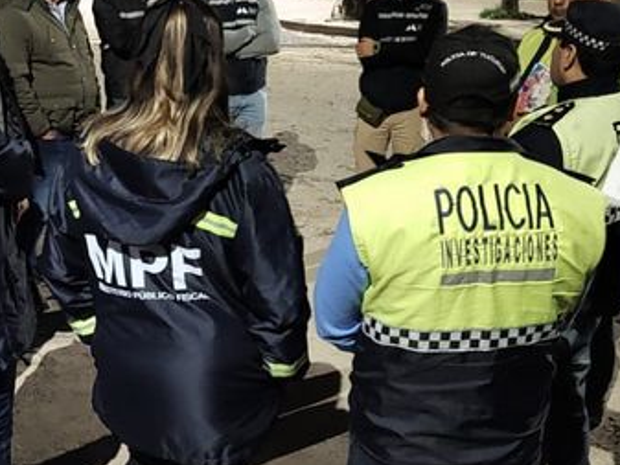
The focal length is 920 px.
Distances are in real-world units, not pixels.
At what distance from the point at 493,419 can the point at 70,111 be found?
362 cm

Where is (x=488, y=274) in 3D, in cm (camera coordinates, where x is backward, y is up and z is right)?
(-206, -9, 39)

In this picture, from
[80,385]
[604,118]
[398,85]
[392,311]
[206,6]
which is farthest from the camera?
[398,85]

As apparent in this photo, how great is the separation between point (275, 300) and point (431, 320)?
1.51ft

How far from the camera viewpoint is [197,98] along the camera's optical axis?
237 cm

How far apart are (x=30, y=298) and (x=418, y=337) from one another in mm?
1491

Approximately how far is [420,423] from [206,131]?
36.0 inches

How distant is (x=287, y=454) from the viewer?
3.94 metres

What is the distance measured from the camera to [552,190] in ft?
6.94

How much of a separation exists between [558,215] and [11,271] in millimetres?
1741

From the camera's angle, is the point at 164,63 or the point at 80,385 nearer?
the point at 164,63

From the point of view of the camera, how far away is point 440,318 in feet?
6.81

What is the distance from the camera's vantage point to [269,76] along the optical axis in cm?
1179

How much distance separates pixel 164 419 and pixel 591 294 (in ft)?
5.40

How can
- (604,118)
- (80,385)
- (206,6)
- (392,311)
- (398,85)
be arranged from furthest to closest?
(398,85), (80,385), (604,118), (206,6), (392,311)

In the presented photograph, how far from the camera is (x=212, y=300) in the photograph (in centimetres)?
238

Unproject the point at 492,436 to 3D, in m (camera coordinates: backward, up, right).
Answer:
(-2.15, -0.48, 0.42)

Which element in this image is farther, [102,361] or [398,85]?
[398,85]

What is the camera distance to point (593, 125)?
3.00 meters

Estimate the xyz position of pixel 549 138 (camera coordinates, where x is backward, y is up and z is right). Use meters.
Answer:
(-2.94, 0.29, 0.74)

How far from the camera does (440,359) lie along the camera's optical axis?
2108 millimetres

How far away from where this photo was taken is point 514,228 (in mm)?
2056

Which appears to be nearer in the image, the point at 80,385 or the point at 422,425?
the point at 422,425
